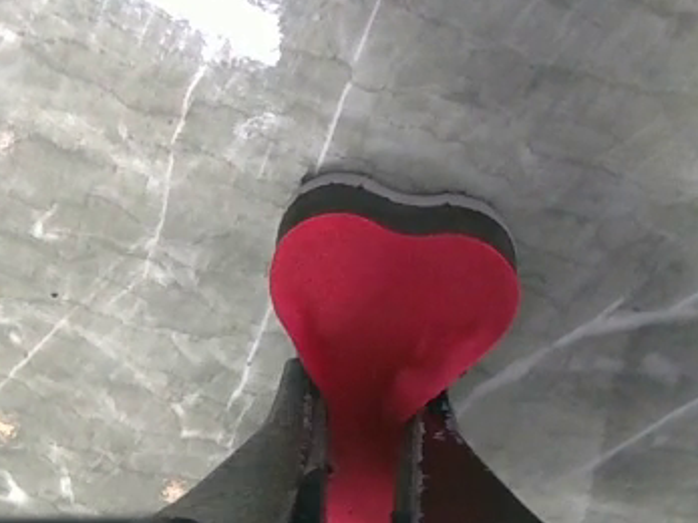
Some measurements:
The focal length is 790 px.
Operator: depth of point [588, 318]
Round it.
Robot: 14 centimeters
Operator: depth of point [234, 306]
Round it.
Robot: 15 centimeters
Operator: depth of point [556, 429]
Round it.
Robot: 16 centimeters
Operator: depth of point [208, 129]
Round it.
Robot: 13 centimeters
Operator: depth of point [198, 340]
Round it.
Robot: 15 centimeters
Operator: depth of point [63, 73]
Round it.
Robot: 13 centimeters
